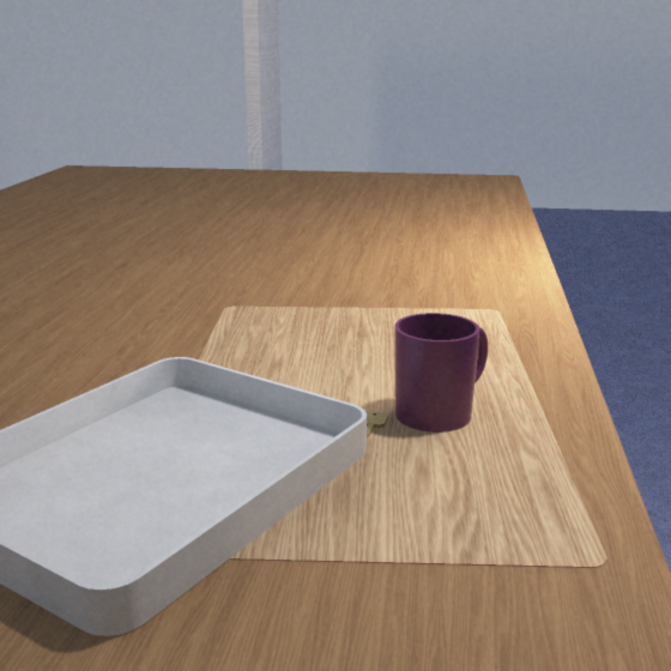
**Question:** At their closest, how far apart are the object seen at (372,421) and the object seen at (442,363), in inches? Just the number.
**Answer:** 0.3

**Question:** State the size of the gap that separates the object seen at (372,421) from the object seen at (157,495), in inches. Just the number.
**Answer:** 0.3

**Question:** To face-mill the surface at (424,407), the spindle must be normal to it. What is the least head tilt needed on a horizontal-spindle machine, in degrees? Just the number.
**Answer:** 2

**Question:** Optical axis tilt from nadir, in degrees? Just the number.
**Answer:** 69

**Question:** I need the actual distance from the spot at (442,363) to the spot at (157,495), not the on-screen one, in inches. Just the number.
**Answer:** 10.5

